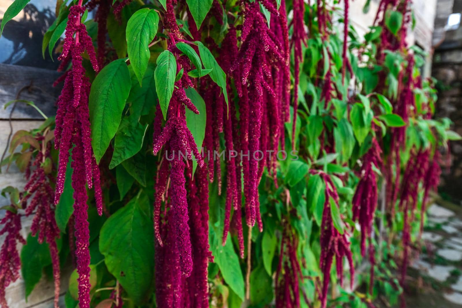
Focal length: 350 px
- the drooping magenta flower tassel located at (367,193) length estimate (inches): 12.0
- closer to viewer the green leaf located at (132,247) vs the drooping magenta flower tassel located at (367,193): green leaf
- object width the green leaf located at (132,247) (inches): 3.6
